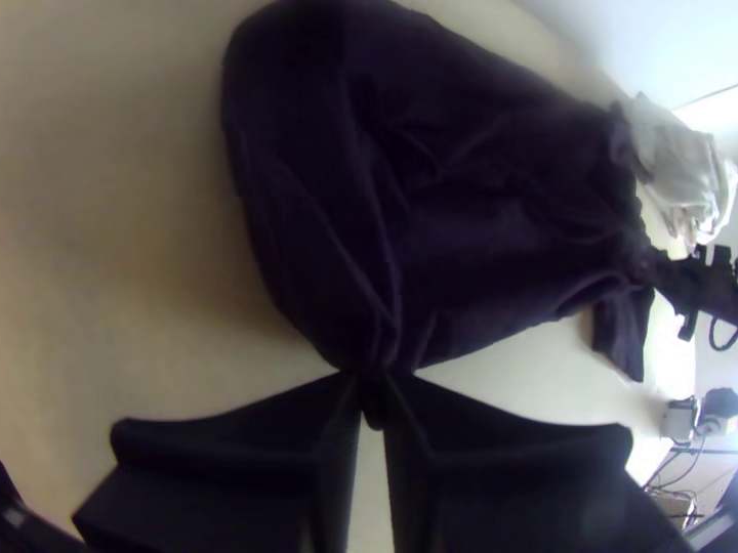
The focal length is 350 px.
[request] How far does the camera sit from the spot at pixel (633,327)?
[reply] 353 mm
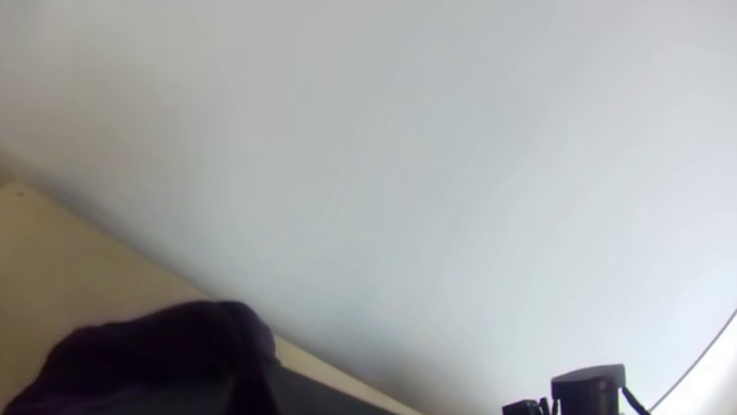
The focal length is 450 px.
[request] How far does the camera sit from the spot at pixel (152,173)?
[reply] 592 mm
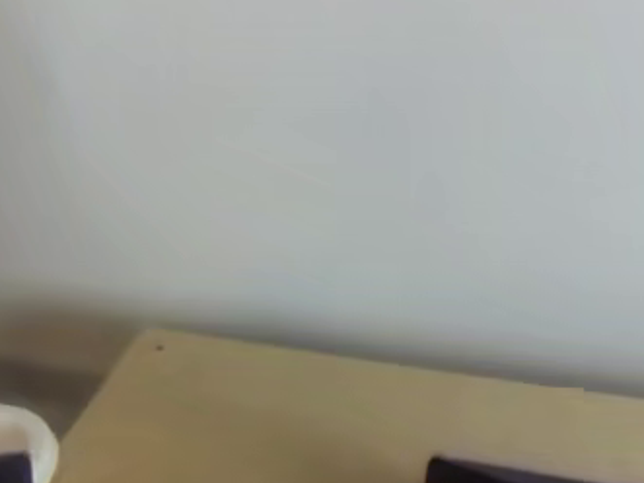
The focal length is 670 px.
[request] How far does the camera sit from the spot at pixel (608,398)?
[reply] 499 mm
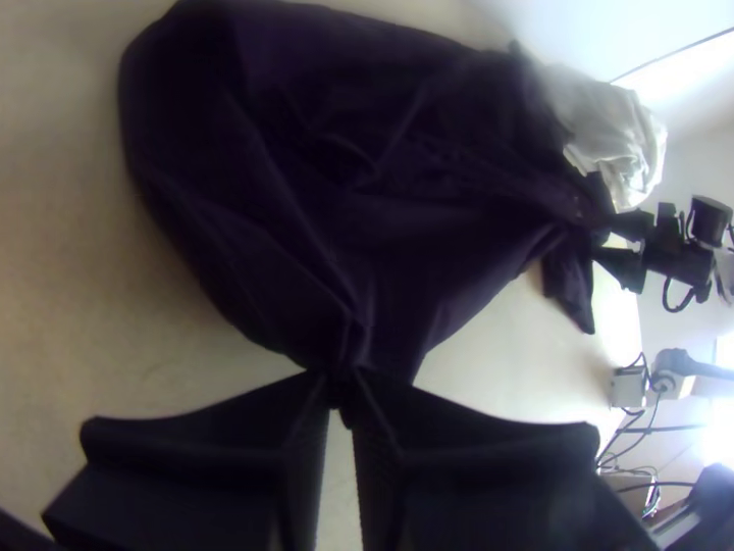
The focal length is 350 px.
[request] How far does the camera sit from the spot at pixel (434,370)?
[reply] 232 mm
